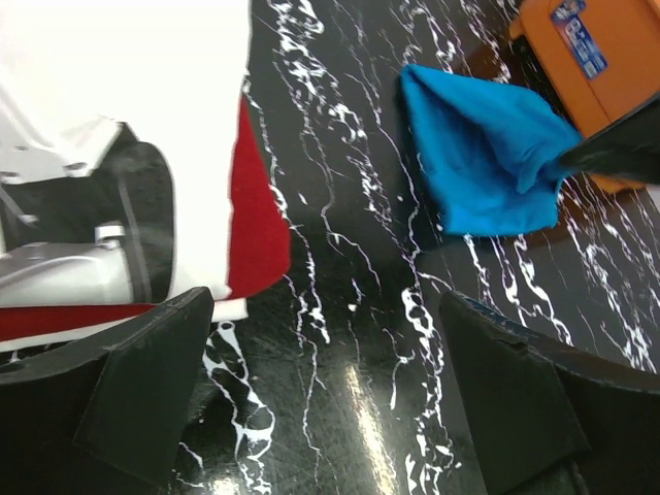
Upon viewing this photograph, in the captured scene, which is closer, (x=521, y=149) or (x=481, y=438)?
(x=481, y=438)

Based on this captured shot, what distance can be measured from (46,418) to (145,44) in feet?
0.57

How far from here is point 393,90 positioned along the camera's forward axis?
44.0 centimetres

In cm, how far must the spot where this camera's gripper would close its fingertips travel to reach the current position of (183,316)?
5.1

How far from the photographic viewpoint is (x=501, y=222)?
40.5 cm

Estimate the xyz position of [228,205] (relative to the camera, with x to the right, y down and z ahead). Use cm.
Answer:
(-4.8, -2.1, 18.6)

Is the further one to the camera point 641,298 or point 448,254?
point 641,298

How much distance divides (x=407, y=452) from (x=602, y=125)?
1.696 ft

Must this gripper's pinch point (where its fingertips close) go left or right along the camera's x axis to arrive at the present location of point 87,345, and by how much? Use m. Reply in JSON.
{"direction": "left", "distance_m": 0.053}

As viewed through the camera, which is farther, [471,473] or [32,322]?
[471,473]

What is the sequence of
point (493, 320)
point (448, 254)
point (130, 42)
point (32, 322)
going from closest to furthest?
point (493, 320), point (32, 322), point (130, 42), point (448, 254)

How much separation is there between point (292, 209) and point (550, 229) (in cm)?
33.5

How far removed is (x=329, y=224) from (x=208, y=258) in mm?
166

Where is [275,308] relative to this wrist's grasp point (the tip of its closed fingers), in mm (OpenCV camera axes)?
(-37, 21, 131)

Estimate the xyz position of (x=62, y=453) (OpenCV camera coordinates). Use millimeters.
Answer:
(-47, 35, 69)

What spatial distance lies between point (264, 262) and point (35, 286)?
3.95 inches

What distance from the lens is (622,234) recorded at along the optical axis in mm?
560

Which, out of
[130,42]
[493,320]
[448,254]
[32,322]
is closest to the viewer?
[493,320]

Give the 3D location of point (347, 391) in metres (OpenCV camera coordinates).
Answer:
(0.011, 0.098, 0.280)

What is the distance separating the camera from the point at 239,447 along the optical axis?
0.773ft

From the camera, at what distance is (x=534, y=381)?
0.08 m

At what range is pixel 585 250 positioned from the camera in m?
0.50

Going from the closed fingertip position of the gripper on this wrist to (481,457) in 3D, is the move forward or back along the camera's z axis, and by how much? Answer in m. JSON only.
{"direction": "back", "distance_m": 0.035}

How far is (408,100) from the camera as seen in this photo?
42.9 cm

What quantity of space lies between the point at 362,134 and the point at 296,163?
8.8cm

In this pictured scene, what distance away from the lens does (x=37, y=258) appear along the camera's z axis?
13.8 cm

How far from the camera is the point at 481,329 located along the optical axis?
11.5 centimetres
